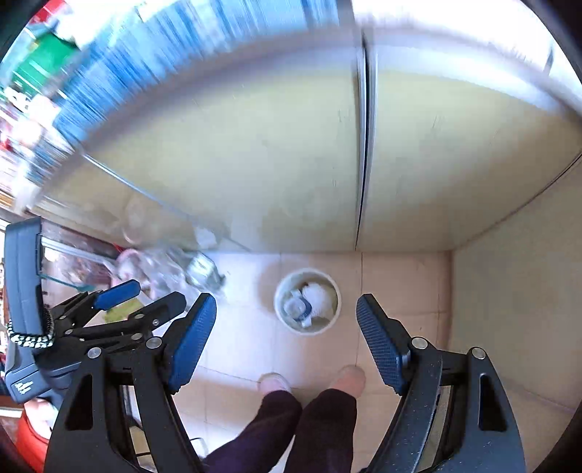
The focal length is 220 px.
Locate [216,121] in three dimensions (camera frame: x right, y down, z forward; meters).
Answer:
(-0.049, -0.086, 0.140)

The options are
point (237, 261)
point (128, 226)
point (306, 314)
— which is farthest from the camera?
point (237, 261)

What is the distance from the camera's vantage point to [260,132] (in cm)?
15.6

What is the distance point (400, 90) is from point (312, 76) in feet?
0.18

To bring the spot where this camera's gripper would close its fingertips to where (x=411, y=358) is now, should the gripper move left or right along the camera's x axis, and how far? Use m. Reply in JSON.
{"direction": "right", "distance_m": 0.044}

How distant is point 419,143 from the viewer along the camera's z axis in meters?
0.14

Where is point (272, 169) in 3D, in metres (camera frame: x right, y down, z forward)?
(-0.012, -0.070, 0.212)

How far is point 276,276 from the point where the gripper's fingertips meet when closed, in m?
0.63

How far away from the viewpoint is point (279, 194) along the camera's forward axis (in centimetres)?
26.9

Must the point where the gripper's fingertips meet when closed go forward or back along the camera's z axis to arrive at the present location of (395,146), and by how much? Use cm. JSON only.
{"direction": "forward", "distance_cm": 2.5}

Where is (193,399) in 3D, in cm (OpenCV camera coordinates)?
(-38.1, 66.2, 70.6)

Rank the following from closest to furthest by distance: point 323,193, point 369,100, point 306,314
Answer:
point 369,100 → point 323,193 → point 306,314

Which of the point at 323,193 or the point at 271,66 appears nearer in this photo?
the point at 271,66

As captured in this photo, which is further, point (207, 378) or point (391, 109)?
point (207, 378)

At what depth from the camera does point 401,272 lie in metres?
0.64

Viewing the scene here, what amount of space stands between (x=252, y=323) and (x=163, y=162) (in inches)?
26.10

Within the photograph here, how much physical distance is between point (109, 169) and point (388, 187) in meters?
0.32

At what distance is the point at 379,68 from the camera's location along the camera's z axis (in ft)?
0.28

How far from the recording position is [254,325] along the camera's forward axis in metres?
0.74

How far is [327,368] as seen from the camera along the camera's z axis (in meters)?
0.64

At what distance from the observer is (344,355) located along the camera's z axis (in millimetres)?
636

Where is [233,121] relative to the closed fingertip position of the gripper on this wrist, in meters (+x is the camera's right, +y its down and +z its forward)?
(-0.038, -0.122, 0.012)

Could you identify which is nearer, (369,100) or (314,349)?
(369,100)

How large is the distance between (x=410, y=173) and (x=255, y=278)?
654 mm

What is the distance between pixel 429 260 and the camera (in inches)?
24.15

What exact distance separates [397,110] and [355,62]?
49 mm
